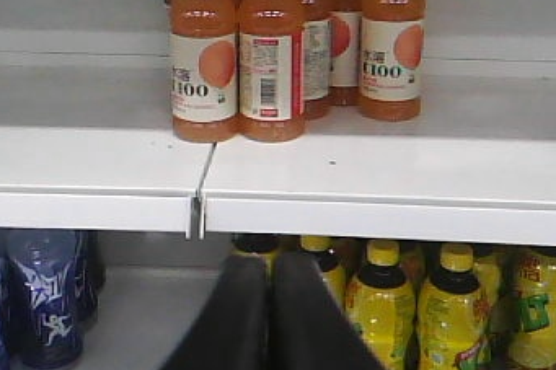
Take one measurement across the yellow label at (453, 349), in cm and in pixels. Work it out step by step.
True size ≈ 5.3 cm
Edges: (421, 347), (478, 352)
Apparent size = sqrt((478 - 421)^2 + (352 - 347)^2) = 57 px
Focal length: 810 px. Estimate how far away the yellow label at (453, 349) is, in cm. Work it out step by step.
Depth = focal length * true size / apparent size = 810 * 5.3 / 57 = 75.3 cm
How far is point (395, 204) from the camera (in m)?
0.659
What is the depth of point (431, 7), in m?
0.952
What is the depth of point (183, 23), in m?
0.736
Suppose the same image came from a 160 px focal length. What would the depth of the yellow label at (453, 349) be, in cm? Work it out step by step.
Depth = focal length * true size / apparent size = 160 * 5.3 / 57 = 14.9 cm
